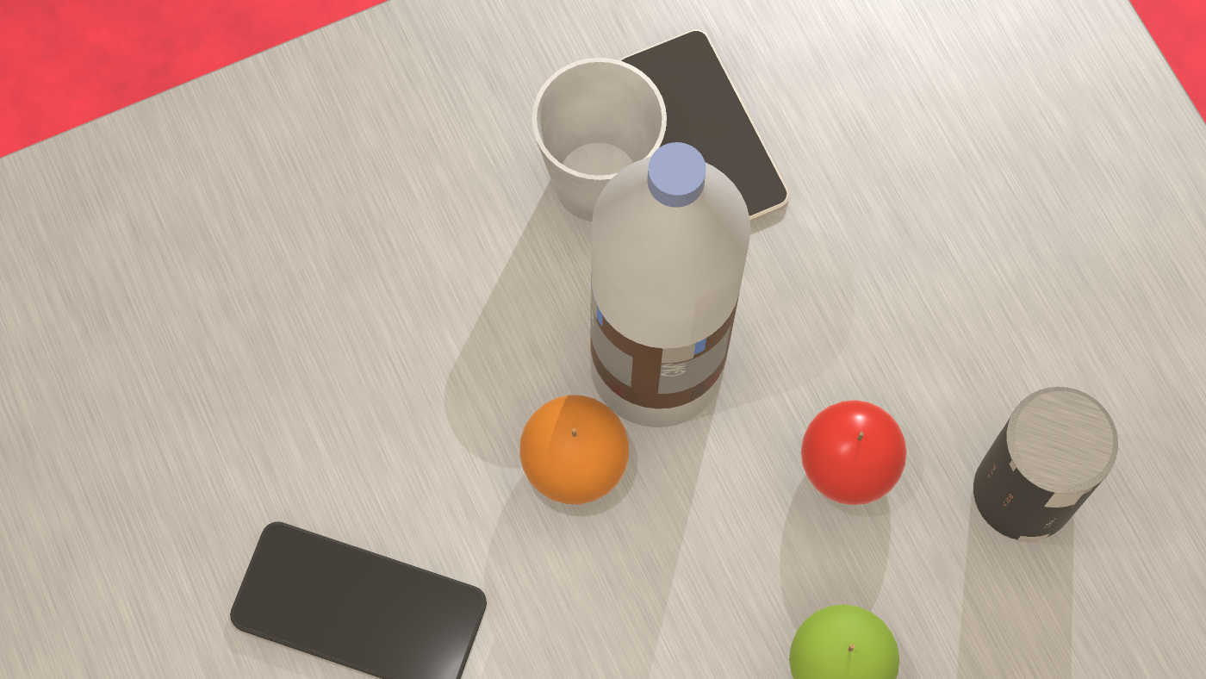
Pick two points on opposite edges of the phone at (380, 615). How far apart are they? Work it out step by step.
Physical span ≈ 15.0 cm
Edge pixels: (246, 571), (471, 646)
Span in the image = sqrt((471 - 246)^2 + (646 - 571)^2) = 237 px
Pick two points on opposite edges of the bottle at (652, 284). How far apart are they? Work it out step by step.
Physical span ≈ 8.5 cm
Edge pixels: (591, 283), (740, 286)
Span in the image = sqrt((740 - 591)^2 + (286 - 283)^2) = 149 px
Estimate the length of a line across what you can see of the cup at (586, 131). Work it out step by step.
Physical span ≈ 9.0 cm
Edge pixels: (549, 172), (641, 71)
Span in the image = sqrt((641 - 549)^2 + (172 - 71)^2) = 137 px
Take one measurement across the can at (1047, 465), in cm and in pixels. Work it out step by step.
Physical span ≈ 6.3 cm
Edge pixels: (999, 434), (1090, 494)
Span in the image = sqrt((1090 - 999)^2 + (494 - 434)^2) = 109 px
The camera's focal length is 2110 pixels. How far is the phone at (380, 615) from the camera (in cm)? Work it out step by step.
Distance from the camera = focal length * physical span / span in the image = 2110 * 15.0 / 237 = 133.5 cm
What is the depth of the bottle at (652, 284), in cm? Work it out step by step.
Distance from the camera = focal length * physical span / span in the image = 2110 * 8.5 / 149 = 120.4 cm
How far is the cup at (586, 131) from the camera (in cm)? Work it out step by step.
Distance from the camera = focal length * physical span / span in the image = 2110 * 9.0 / 137 = 138.6 cm
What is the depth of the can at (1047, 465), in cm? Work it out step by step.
Distance from the camera = focal length * physical span / span in the image = 2110 * 6.3 / 109 = 122.0 cm
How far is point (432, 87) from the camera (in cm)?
145.1
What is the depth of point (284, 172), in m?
1.43
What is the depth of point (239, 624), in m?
1.32
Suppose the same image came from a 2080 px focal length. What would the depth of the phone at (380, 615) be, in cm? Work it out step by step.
Distance from the camera = focal length * physical span / span in the image = 2080 * 15.0 / 237 = 131.6 cm
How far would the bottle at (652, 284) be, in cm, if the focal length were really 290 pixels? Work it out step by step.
Distance from the camera = focal length * physical span / span in the image = 290 * 8.5 / 149 = 16.5 cm
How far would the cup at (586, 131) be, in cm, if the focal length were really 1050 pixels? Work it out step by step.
Distance from the camera = focal length * physical span / span in the image = 1050 * 9.0 / 137 = 69.0 cm
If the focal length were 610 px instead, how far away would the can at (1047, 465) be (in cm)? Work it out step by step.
Distance from the camera = focal length * physical span / span in the image = 610 * 6.3 / 109 = 35.3 cm
